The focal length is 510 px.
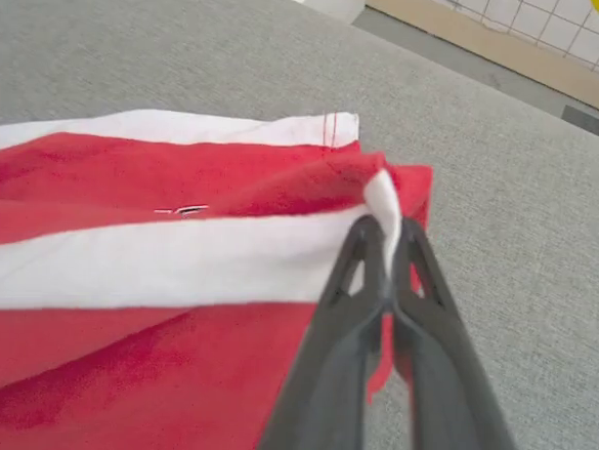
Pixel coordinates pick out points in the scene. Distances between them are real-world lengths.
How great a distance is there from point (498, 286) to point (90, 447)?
18.1 cm

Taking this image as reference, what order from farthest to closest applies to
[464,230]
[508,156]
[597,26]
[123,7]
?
[597,26] > [123,7] > [508,156] > [464,230]

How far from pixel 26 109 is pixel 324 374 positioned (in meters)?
0.27

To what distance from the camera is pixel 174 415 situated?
7.53 inches

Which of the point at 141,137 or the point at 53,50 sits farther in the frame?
the point at 53,50

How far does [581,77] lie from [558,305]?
0.67 meters

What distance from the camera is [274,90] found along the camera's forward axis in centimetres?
30.1

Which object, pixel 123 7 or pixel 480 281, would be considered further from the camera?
pixel 123 7

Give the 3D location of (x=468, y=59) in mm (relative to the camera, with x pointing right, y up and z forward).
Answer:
(294, 285, 830)

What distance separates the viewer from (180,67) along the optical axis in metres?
0.31

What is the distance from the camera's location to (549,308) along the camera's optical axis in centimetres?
23.6

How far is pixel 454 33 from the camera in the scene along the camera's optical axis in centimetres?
82.2

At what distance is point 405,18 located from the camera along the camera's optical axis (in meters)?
0.85

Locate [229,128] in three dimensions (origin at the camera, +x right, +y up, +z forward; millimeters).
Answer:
(-36, 52, 275)

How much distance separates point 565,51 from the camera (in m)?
0.73

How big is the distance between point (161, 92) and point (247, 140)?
0.07 metres

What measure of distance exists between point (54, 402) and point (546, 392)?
19.4 cm

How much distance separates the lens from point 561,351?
22.5 cm

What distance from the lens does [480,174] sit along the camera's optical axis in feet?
0.91

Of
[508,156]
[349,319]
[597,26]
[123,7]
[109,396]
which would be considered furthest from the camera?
[597,26]

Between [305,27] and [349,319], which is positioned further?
[305,27]

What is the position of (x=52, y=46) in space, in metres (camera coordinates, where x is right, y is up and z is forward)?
(-0.144, 0.105, 0.310)

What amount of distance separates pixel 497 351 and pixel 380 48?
8.37 inches
